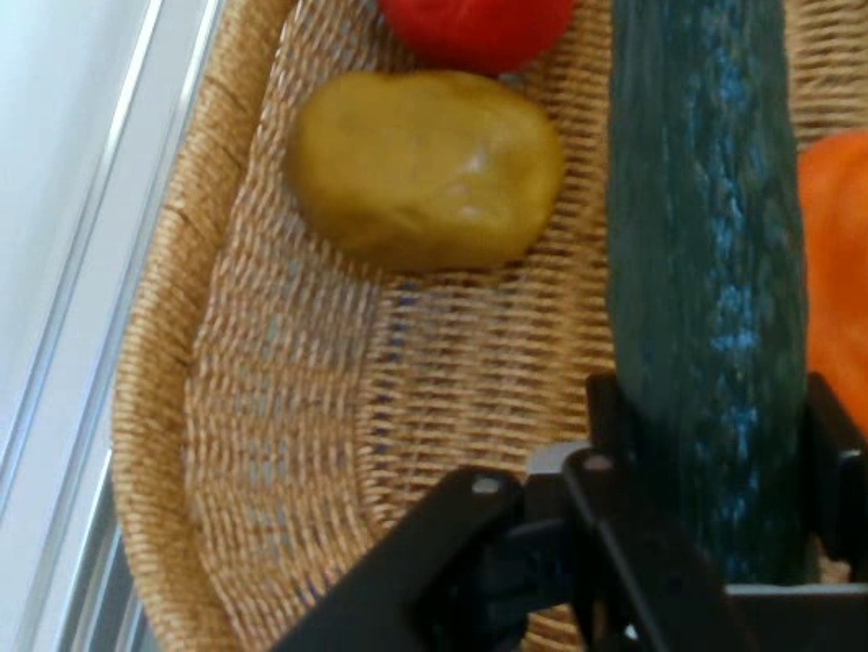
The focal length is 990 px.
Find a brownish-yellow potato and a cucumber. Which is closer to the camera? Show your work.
Brownish-yellow potato: pixel (420, 169), depth ≈ 29.8 cm
Cucumber: pixel (705, 210), depth ≈ 15.2 cm
Compare the depths: 15.2 < 29.8
Closer to the camera: cucumber
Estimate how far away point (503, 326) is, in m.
0.330
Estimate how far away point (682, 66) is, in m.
0.155
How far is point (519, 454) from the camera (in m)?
0.314
